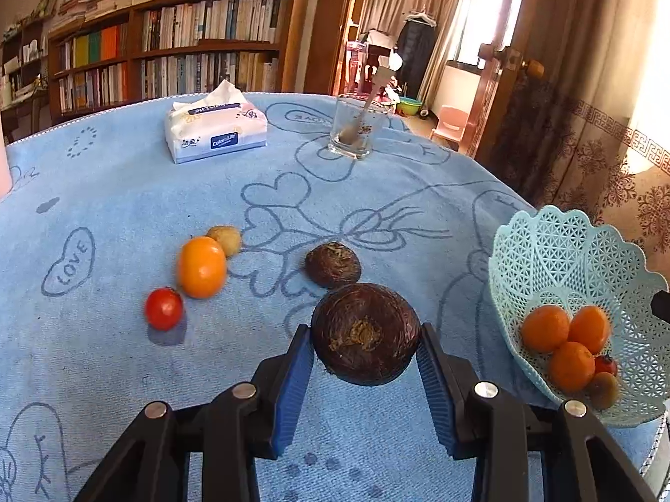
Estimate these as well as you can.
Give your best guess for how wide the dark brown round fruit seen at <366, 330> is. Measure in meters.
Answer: roughly 0.040 m
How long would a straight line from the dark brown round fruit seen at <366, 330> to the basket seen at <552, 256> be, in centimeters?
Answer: ~24.3 cm
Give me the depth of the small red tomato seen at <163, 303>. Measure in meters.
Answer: That's 0.156 m.
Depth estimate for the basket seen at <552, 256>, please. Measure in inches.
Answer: It's roughly 10.3 in from the lens.
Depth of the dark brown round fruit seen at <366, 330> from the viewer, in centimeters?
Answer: Roughly 10.7 cm from the viewpoint.
